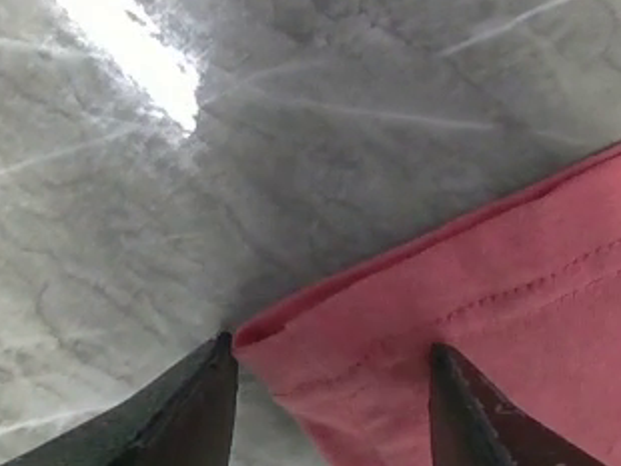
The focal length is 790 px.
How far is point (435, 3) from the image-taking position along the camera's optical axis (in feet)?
0.41

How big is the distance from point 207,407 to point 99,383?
0.145 ft

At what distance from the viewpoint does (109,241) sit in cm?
14.5

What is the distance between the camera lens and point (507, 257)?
5.46 inches

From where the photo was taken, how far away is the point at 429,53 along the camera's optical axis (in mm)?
127

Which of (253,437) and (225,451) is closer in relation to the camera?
(225,451)

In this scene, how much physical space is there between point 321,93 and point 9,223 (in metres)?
0.06

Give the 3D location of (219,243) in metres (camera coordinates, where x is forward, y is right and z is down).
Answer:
(0.143, -0.016, 0.002)

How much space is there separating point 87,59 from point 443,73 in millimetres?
58

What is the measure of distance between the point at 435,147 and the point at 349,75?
0.062 feet

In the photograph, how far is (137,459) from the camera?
0.292 feet

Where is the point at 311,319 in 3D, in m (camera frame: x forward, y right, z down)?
(0.146, 0.000, 0.016)

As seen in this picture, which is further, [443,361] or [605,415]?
[605,415]

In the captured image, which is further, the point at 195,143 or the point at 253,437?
the point at 253,437

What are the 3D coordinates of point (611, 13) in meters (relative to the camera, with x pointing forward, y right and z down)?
(0.122, 0.048, -0.035)

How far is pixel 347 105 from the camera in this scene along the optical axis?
0.432ft

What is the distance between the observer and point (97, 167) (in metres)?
0.14

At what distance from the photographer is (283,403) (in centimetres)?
15.6

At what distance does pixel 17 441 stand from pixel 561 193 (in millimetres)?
120

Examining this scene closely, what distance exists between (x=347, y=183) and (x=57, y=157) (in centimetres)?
5.0

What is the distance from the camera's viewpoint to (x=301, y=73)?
13.0 centimetres
